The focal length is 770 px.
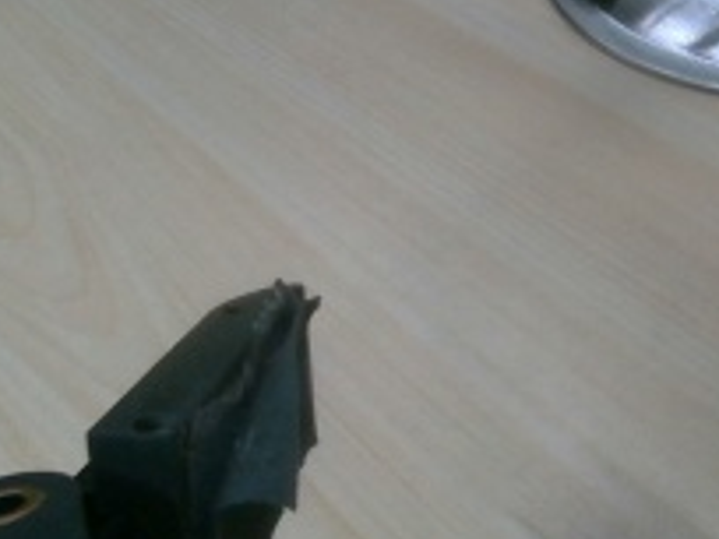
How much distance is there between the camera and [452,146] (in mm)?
200

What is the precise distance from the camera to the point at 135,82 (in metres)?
0.245

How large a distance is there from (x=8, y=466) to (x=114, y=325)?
1.42 inches

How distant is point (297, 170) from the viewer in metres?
0.206

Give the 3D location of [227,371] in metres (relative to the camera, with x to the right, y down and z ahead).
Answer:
(-0.013, 0.010, 0.079)

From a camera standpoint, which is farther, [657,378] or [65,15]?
[65,15]

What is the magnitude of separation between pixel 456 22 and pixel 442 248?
0.086 m

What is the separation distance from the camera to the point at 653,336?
15.3 centimetres

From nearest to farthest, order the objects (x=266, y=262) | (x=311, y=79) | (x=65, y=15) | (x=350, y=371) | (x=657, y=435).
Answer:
(x=657, y=435) → (x=350, y=371) → (x=266, y=262) → (x=311, y=79) → (x=65, y=15)

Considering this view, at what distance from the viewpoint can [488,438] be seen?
15.0cm

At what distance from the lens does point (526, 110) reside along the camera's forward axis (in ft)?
0.660

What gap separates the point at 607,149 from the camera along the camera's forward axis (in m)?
0.186

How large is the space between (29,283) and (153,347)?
1.64 inches

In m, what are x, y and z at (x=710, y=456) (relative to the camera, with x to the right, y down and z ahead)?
(0.066, 0.036, 0.136)

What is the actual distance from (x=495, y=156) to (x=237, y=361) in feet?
0.420

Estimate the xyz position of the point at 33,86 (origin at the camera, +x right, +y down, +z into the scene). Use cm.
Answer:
(-9.7, -5.6, 25.4)

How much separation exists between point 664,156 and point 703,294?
42 millimetres

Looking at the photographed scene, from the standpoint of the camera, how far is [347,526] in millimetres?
146

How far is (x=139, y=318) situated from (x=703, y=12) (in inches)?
6.68

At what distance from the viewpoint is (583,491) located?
13.8 centimetres

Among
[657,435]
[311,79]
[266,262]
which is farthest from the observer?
[311,79]

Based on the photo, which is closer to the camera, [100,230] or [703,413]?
[703,413]

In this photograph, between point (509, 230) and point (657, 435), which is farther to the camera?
point (509, 230)
